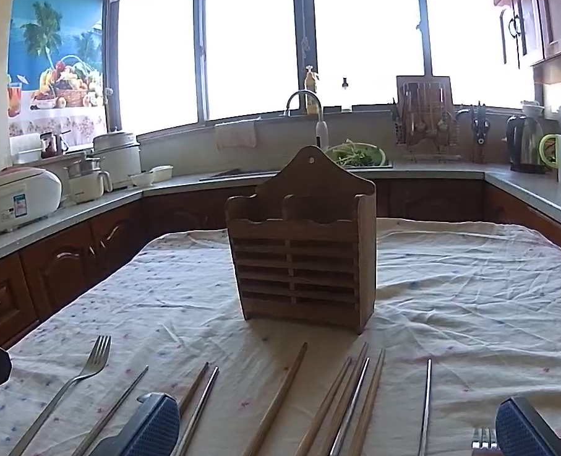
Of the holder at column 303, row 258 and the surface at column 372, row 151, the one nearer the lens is the holder at column 303, row 258.
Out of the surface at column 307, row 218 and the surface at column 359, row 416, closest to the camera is the surface at column 359, row 416.
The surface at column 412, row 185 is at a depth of 1.35 m.
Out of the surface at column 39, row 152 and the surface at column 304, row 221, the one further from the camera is the surface at column 39, row 152.
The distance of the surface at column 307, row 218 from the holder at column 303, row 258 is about 0.05 m.
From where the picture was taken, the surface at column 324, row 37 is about 1.99 m away.
